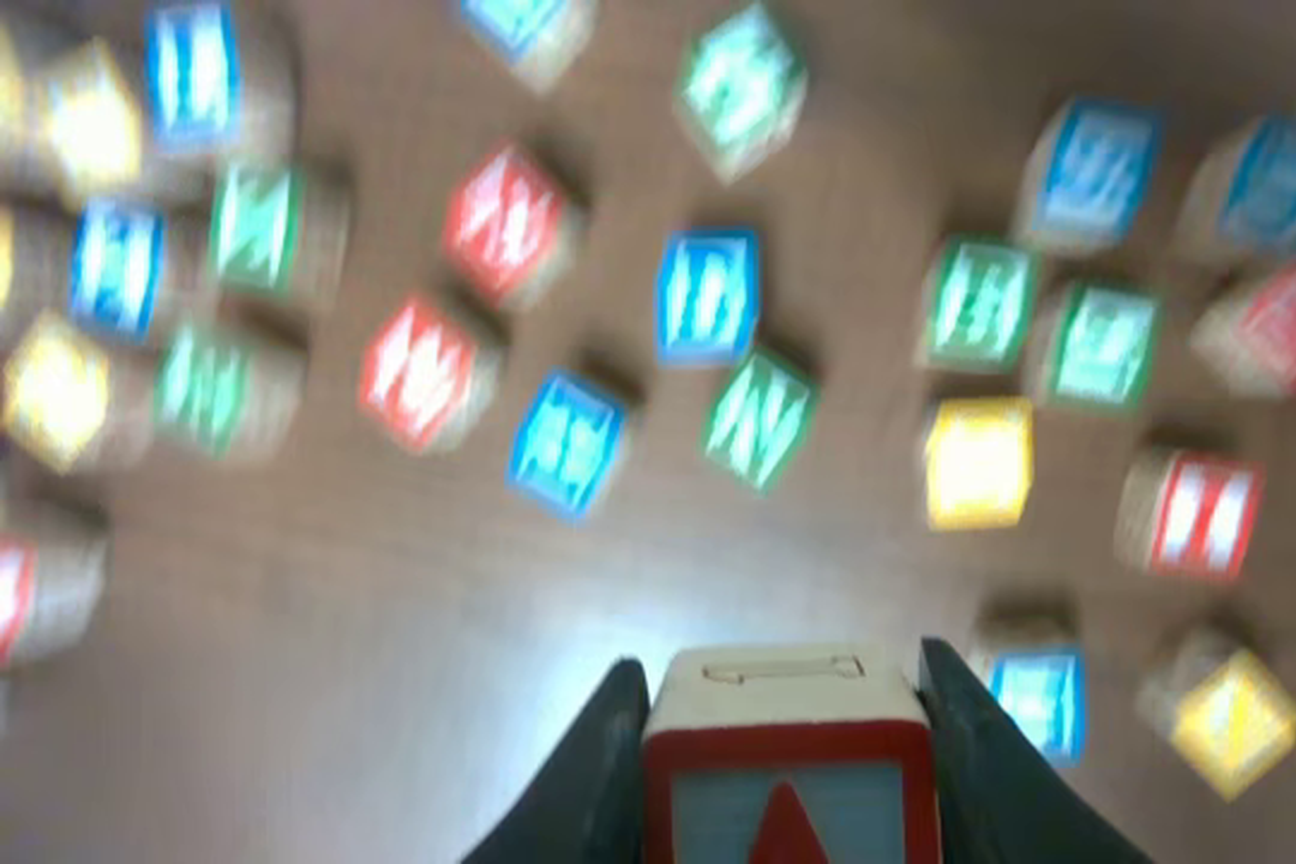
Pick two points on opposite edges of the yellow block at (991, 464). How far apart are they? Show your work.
True span ≈ 3.3 cm
Endpoints: (927, 464), (1030, 464)
Span in pixels = 1030 − 927 = 103 px
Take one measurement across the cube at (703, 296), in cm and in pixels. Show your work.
True span ≈ 3.3 cm
Endpoints: (658, 296), (759, 296)
Span in pixels = 759 − 658 = 101 px
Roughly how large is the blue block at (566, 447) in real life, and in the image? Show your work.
True span ≈ 4.2 cm
Endpoints: (538, 500), (598, 390)
Span in pixels = √((598 − 538)² + (500 − 390)²) = 125 px
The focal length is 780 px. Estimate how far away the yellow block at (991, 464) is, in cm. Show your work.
Depth = focal length × true span / span in pixels = 780 × 3.3 / 103 = 25.0 cm
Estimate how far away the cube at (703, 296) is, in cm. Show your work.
Depth = focal length × true span / span in pixels = 780 × 3.3 / 101 = 25.5 cm
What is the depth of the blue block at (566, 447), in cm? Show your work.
Depth = focal length × true span / span in pixels = 780 × 4.2 / 125 = 26.2 cm
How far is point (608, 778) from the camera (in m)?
0.067
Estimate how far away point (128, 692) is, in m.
0.305
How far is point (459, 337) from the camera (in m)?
0.269
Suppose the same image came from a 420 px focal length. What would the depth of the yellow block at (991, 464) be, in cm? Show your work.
Depth = focal length × true span / span in pixels = 420 × 3.3 / 103 = 13.5 cm
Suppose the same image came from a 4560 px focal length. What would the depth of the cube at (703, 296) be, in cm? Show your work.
Depth = focal length × true span / span in pixels = 4560 × 3.3 / 101 = 149.0 cm
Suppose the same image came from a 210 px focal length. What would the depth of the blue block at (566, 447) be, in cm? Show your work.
Depth = focal length × true span / span in pixels = 210 × 4.2 / 125 = 7.1 cm
